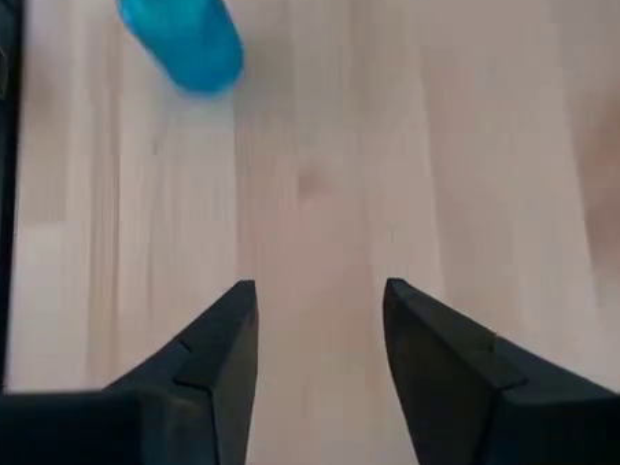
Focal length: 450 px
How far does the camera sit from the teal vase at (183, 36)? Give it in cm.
26.7 cm
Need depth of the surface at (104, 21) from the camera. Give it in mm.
364 mm
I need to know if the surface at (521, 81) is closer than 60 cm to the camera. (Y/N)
Y
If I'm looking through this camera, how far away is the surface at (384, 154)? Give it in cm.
32.4 cm
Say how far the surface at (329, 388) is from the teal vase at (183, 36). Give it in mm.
249 mm
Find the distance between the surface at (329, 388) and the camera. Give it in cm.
30.7 cm
